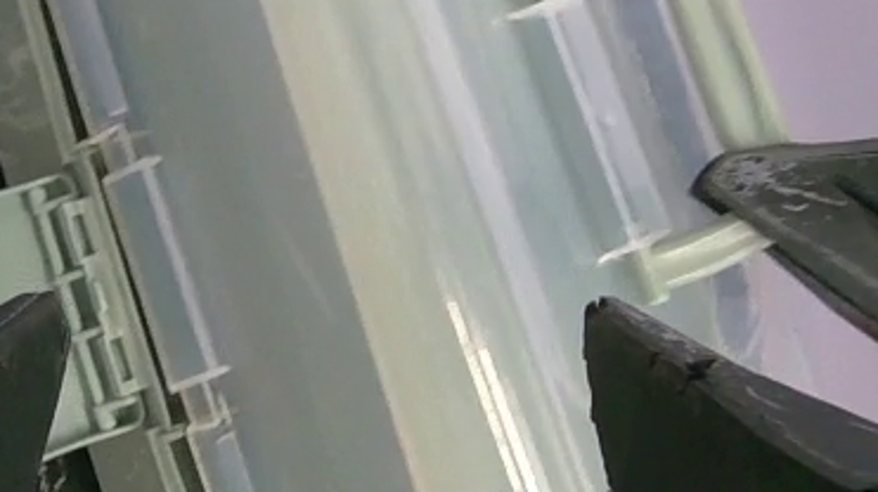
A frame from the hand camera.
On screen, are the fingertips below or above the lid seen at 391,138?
Below.
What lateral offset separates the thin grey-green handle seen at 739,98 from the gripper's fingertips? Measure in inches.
Right: 5.2 in.
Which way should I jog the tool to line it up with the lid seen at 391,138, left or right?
Right.
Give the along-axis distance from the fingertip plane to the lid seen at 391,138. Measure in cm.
9.1 cm.
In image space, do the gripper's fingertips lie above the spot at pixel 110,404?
Yes.
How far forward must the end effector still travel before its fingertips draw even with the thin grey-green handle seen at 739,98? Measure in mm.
136 mm.
